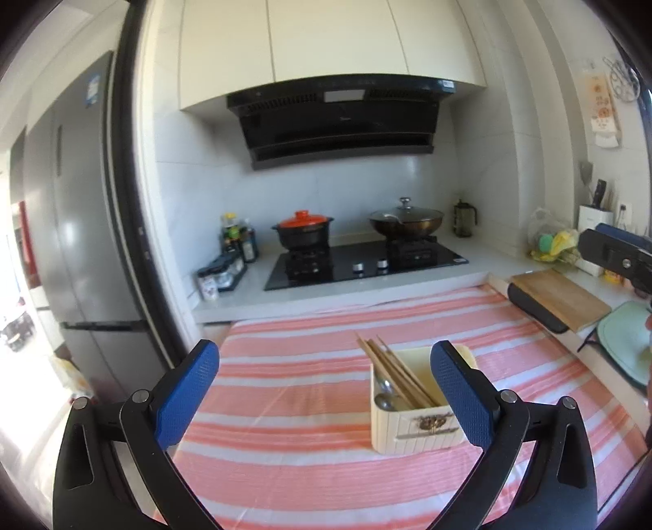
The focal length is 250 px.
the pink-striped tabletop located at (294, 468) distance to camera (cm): 30.1
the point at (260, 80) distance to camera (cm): 69.0
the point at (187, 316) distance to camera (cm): 72.8
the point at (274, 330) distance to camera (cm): 69.6
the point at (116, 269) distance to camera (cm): 63.8
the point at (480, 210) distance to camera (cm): 103.9
